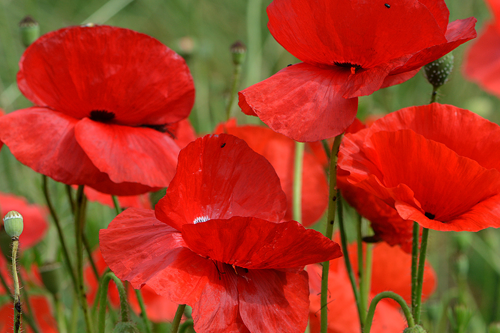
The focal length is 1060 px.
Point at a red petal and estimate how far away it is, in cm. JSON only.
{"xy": [107, 75], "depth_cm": 36.1}
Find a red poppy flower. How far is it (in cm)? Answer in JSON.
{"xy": [347, 44], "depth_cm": 33.1}
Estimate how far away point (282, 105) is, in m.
0.322
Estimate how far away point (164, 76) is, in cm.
36.7
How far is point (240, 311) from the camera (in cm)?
32.1
